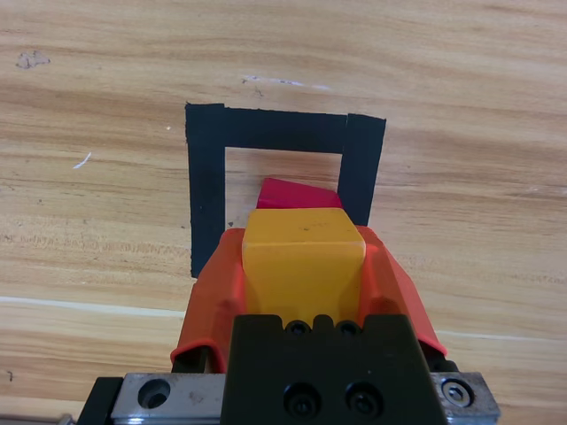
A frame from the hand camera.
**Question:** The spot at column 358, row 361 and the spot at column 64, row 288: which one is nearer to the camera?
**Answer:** The spot at column 358, row 361.

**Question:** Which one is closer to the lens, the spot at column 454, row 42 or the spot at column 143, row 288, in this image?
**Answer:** The spot at column 454, row 42.

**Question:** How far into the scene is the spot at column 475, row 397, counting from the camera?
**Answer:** 7.6 cm.

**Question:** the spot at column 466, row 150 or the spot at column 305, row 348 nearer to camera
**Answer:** The spot at column 305, row 348.

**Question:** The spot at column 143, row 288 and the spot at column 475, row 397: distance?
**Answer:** 19.5 cm.

